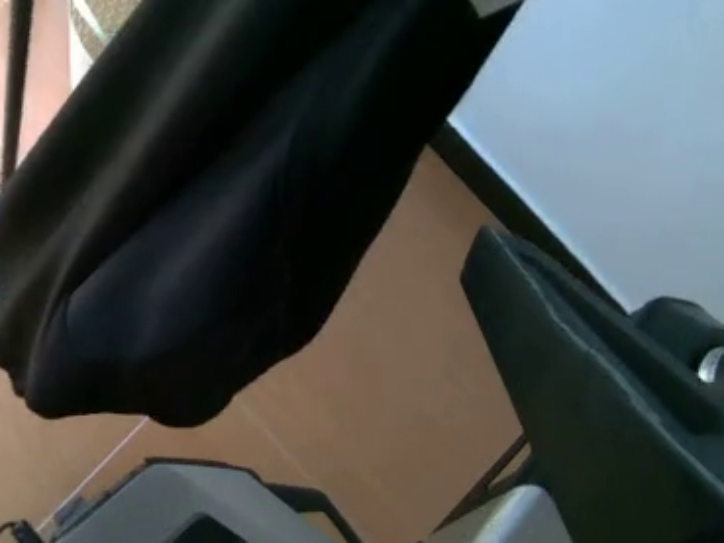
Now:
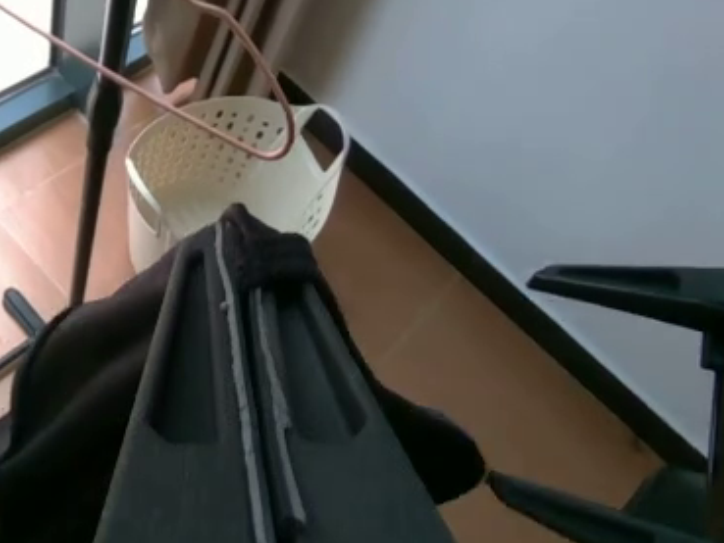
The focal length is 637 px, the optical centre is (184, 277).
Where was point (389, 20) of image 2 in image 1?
out of view
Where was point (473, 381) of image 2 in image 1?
[427, 252]
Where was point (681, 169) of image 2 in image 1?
[667, 29]
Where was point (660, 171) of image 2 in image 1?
[644, 31]
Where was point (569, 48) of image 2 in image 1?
out of view
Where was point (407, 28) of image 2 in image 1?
out of view
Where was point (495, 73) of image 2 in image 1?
out of view
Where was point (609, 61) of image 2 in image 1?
out of view
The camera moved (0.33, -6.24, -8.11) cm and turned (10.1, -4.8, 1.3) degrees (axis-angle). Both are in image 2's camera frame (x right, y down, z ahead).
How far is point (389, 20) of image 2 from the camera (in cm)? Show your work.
Same point in image 1: out of view, so can't triangulate
Depth ≈ 143.9 cm
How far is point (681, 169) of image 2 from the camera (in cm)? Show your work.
Same point in image 1: (667, 29)
Lens distortion: too large to triangulate
Depth ≈ 118.4 cm
